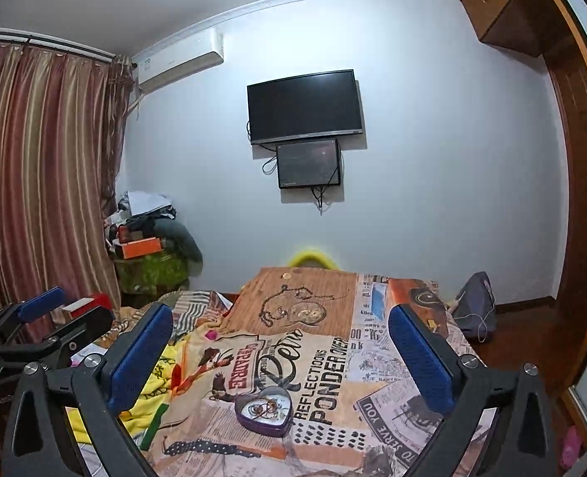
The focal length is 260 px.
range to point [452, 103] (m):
1.3
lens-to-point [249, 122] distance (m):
1.6
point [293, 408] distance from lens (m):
0.4
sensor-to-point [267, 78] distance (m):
1.6
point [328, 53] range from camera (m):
1.4
